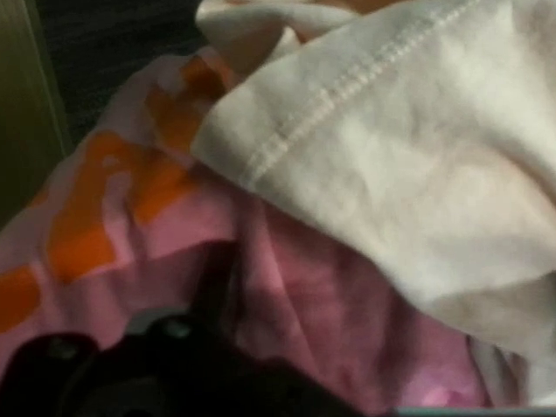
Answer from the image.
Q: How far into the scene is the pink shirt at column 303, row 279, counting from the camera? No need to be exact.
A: Roughly 15 cm from the viewpoint.
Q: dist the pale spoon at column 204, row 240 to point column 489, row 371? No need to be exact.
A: I can't see the pale spoon here.
